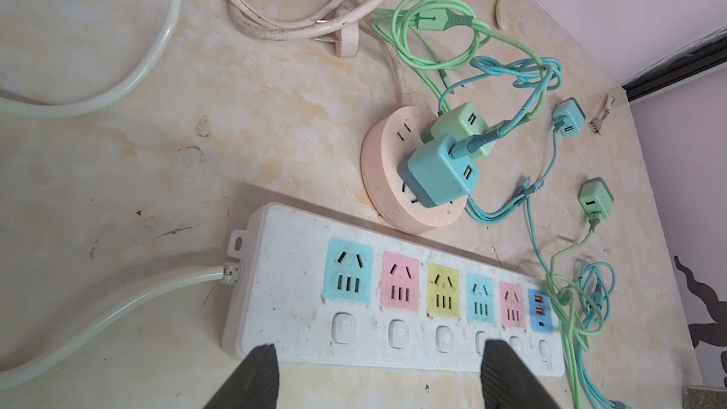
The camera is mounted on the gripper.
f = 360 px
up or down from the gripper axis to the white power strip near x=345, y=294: Down
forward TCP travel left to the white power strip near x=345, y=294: 10.0 centimeters
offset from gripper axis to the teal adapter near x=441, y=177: Right: 4.8 centimeters and down: 3.6 centimeters
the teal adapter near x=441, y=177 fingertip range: 17.1 centimeters
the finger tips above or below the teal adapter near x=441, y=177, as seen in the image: Below
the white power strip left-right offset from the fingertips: Left: 1.8 centimeters
